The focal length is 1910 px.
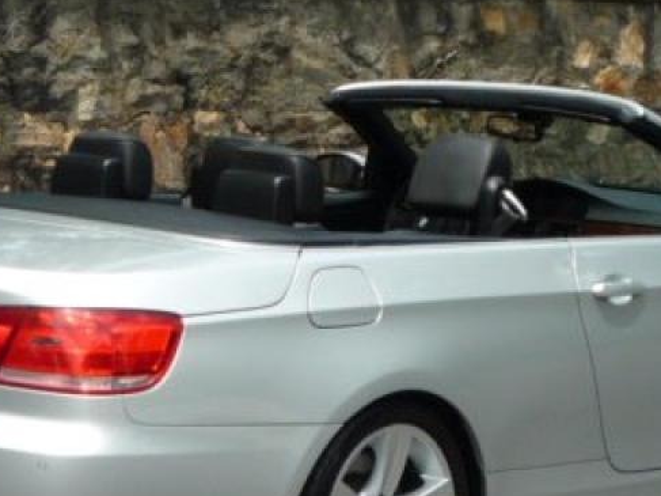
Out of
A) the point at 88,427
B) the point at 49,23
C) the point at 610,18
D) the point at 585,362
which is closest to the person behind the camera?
the point at 88,427

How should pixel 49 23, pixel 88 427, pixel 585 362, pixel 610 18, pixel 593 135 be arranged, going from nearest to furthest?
pixel 88 427 < pixel 585 362 < pixel 593 135 < pixel 49 23 < pixel 610 18

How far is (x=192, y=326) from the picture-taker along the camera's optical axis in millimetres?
4321

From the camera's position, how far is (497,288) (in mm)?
5109

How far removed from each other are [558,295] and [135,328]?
4.86 feet

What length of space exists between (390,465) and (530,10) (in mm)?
6277

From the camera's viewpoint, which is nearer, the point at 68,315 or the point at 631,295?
the point at 68,315

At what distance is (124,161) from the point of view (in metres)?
5.73

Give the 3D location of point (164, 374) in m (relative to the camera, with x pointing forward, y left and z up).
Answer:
(4.25, 0.37, -0.28)

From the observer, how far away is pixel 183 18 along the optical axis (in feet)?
28.2

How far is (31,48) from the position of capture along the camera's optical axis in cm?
796

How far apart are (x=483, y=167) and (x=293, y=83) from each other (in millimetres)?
3885

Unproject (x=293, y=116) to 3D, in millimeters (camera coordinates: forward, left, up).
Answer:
(9144, 175, 630)

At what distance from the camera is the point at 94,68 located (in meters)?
8.22

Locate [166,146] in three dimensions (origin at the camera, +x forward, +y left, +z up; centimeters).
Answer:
(855, 74, 46)

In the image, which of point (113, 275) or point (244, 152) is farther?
point (244, 152)

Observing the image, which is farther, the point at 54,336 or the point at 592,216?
the point at 592,216

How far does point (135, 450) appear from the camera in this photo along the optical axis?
13.8 feet

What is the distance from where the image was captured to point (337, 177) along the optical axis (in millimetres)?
6942

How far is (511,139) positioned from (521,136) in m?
0.04

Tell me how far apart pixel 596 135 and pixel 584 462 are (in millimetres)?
1322

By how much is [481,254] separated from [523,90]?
3.31 feet

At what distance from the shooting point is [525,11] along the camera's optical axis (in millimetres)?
10647
